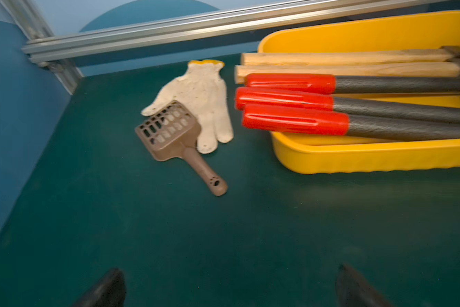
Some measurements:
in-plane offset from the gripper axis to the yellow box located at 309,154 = Right 8.8 cm, then down 3.9 cm.
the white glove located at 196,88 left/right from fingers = Left 5.6 cm.
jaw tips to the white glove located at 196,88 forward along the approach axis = 34.8 cm.
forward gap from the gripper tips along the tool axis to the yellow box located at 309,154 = 15.3 cm.
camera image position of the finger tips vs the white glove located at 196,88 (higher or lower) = Lower.
